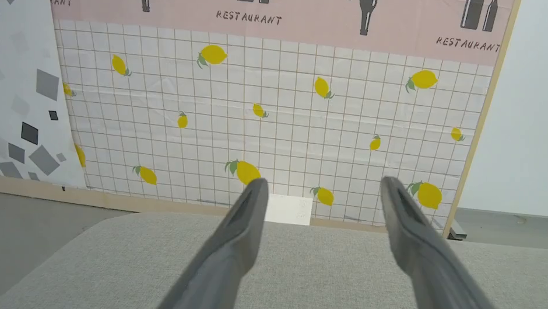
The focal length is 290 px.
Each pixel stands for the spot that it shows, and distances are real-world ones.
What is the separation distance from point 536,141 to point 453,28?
60.6 cm

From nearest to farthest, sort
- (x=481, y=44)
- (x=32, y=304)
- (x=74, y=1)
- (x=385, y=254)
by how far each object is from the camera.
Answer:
(x=32, y=304) < (x=385, y=254) < (x=481, y=44) < (x=74, y=1)

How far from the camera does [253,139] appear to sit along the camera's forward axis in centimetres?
91.6

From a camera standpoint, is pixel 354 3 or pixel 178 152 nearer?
pixel 354 3

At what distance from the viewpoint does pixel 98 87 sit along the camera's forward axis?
37.29 inches

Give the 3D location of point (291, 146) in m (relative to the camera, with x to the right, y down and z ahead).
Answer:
(0.056, -0.026, 0.901)

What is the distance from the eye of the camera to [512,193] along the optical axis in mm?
1002

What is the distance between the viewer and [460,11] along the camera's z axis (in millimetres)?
699

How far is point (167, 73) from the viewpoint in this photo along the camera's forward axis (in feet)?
2.92

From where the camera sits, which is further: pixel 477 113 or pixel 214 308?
pixel 477 113

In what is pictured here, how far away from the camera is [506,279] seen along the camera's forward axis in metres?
0.31

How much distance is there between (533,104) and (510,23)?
0.39m

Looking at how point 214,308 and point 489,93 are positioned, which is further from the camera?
point 489,93

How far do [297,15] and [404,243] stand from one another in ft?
2.63

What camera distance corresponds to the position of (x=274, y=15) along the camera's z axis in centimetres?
78.2

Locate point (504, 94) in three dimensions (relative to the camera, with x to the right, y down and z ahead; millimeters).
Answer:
(804, -214, 893)

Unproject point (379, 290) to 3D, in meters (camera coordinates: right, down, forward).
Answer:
(0.115, 0.149, 0.292)

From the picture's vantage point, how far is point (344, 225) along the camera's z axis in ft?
3.16

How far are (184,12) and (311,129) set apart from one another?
0.47 meters

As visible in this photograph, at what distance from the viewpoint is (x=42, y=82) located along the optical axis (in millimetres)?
978

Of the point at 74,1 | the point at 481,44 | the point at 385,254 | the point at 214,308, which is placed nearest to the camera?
the point at 214,308

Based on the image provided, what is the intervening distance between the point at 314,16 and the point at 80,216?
3.479 feet

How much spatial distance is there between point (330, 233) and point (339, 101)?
0.51m
